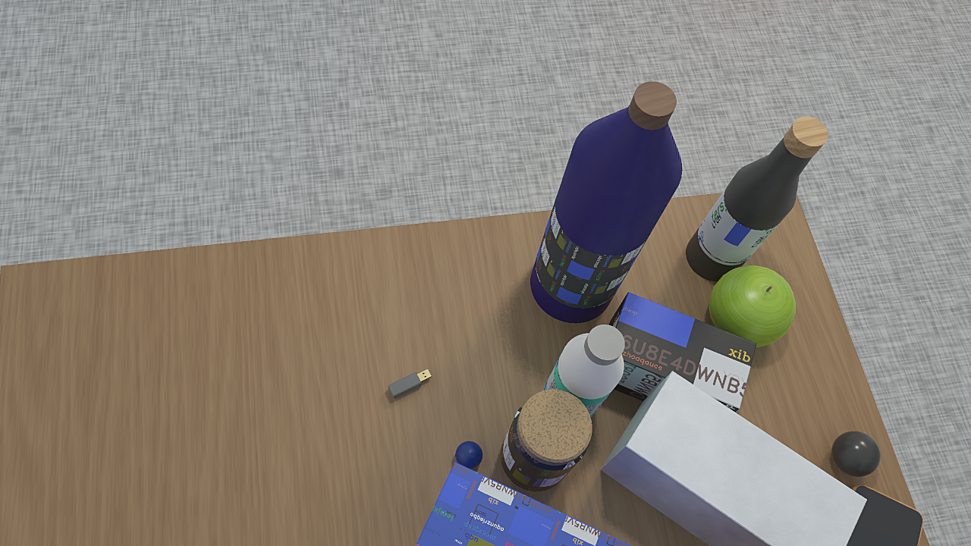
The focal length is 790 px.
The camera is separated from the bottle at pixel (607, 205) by 602 millimeters.
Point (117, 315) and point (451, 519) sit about 435 millimeters from each other.
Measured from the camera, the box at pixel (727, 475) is 656 millimeters away.
